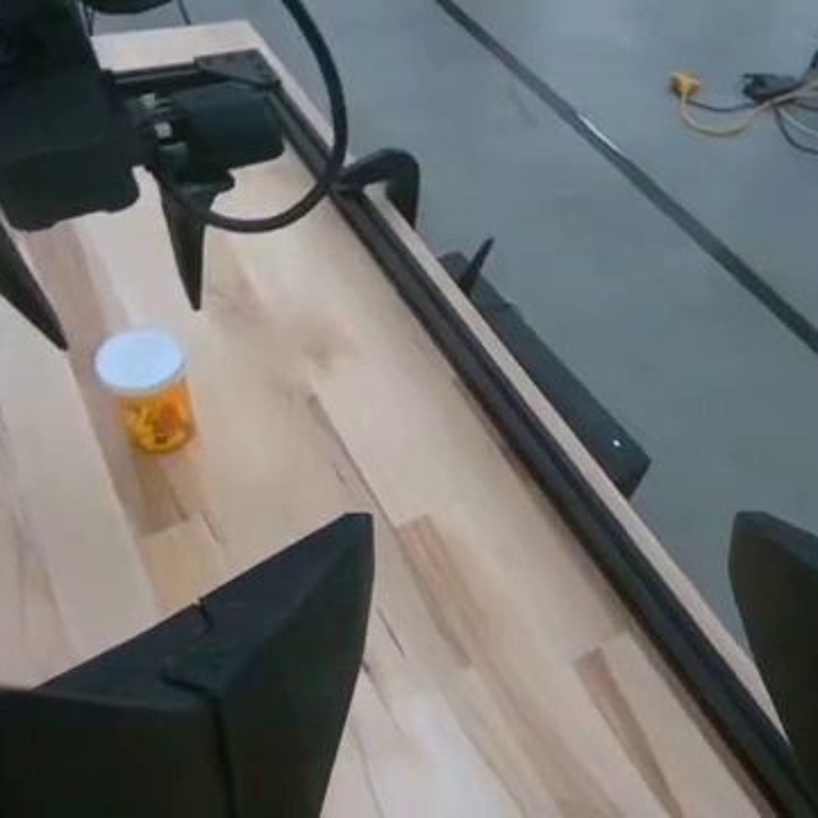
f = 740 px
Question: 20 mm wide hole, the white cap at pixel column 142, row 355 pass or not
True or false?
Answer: False

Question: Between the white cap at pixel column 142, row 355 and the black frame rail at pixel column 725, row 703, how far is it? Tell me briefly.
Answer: About 364 mm apart.

